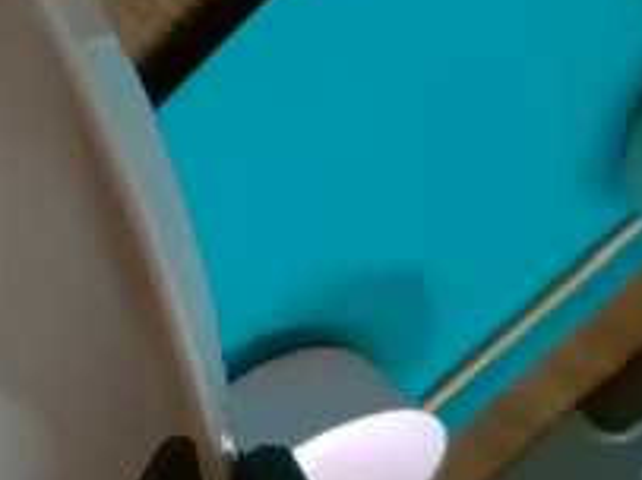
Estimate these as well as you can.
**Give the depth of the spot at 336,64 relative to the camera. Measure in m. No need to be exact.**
0.33 m

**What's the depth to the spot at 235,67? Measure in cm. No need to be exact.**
31 cm

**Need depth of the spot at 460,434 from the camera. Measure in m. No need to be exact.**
0.59 m

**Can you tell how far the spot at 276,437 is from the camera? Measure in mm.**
393 mm

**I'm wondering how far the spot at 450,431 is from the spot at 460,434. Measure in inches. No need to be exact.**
2 in

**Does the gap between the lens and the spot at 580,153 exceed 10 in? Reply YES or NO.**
YES

